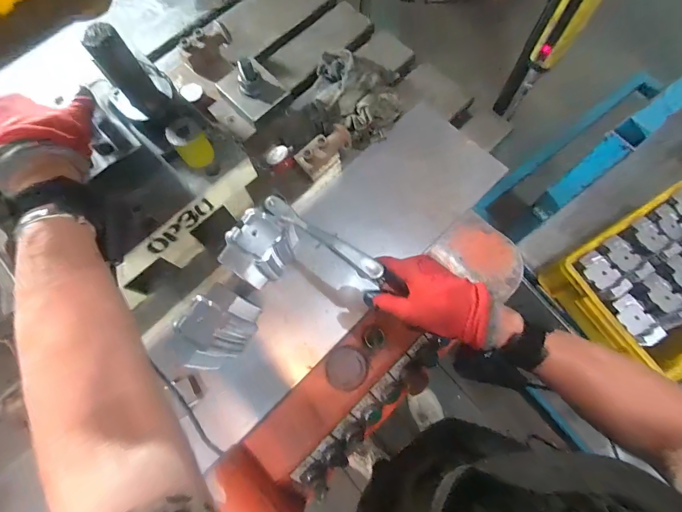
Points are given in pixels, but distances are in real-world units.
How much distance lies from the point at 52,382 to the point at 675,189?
39.25 inches

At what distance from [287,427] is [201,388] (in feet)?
0.435

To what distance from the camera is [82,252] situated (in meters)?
0.286

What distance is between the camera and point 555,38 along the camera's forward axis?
1.587 ft

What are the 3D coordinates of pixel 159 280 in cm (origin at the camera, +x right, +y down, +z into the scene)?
(-27.6, 3.7, 54.4)

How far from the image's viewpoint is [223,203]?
50.1 cm

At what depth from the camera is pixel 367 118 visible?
0.586 meters

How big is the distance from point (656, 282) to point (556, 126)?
613mm

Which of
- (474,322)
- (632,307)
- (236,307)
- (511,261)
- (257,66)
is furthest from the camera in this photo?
(632,307)

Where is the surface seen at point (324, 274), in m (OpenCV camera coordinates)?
(-0.025, 0.028, 0.552)

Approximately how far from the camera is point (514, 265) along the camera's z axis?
514mm

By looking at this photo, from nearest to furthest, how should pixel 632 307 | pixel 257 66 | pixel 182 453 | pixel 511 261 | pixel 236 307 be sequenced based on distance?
pixel 182 453
pixel 236 307
pixel 511 261
pixel 257 66
pixel 632 307

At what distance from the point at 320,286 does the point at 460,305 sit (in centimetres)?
25.7

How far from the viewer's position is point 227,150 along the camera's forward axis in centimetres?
47.7

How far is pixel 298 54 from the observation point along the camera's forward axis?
0.671 m

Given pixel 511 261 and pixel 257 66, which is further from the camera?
pixel 257 66

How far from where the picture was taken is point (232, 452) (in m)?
0.479

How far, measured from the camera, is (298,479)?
499 millimetres

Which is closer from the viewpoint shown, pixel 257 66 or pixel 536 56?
pixel 536 56

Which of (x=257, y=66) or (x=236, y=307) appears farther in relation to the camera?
(x=257, y=66)

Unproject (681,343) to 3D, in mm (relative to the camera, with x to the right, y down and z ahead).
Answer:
(597, 154, 629)

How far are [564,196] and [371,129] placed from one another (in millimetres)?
340

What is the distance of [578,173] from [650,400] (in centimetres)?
36.3
